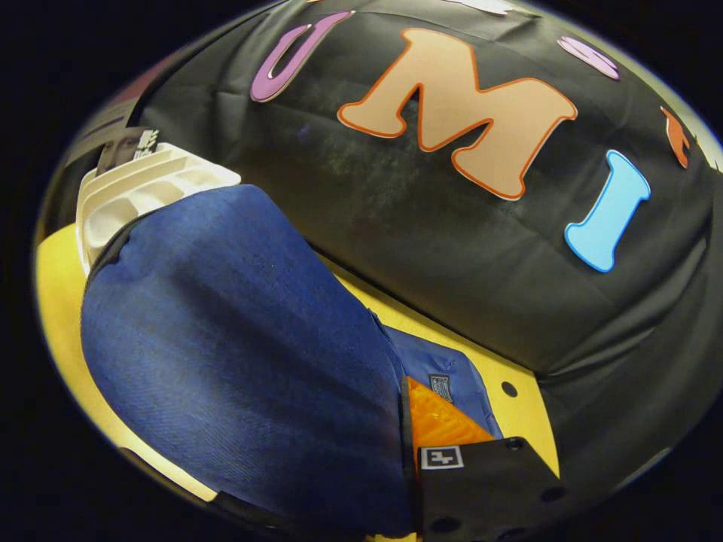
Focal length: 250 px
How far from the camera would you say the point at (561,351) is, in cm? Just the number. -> 42.1
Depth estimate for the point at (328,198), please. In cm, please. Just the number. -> 43.5
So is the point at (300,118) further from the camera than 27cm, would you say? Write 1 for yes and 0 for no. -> 1
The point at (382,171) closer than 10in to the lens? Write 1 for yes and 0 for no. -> 0
